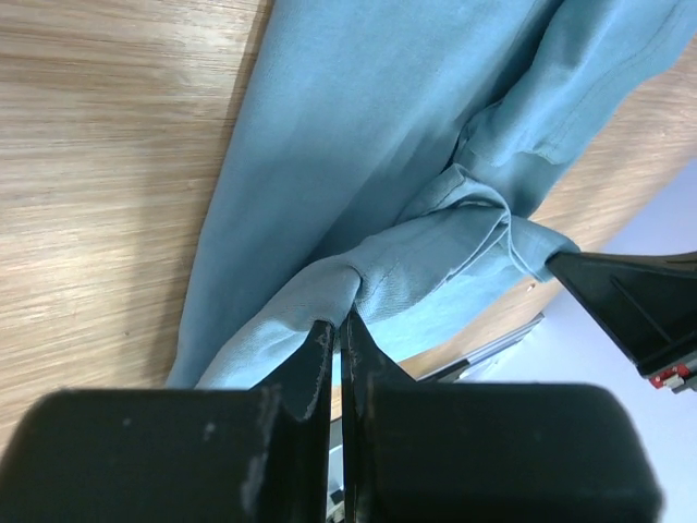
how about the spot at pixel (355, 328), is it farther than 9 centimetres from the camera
yes
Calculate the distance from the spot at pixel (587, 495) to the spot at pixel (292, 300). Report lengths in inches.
They're about 5.3 inches apart.
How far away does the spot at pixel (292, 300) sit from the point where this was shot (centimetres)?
Roughly 15.8 centimetres.
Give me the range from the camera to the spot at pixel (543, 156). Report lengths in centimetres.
Close to 23.8 centimetres.
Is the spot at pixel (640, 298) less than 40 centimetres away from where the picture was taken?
yes
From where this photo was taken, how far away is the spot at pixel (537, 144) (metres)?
It's roughly 0.225 metres from the lens.
